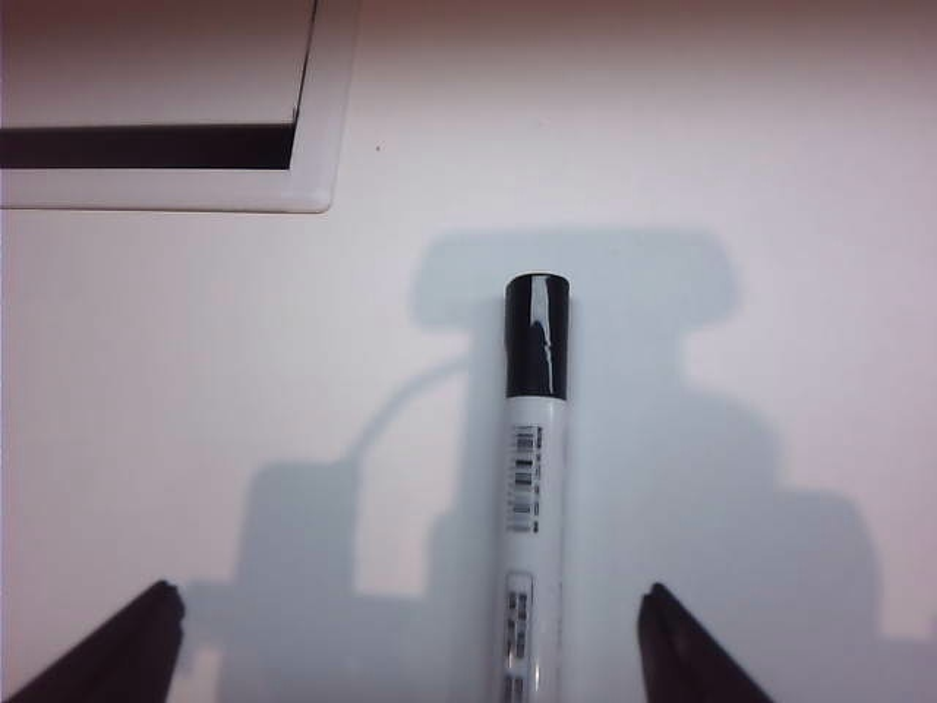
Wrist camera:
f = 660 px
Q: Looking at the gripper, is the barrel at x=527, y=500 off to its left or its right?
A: right
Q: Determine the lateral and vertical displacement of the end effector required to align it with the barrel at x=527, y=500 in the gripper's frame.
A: 2.0 centimetres right, then 2.9 centimetres down
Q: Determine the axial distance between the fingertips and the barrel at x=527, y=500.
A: 5.1 centimetres
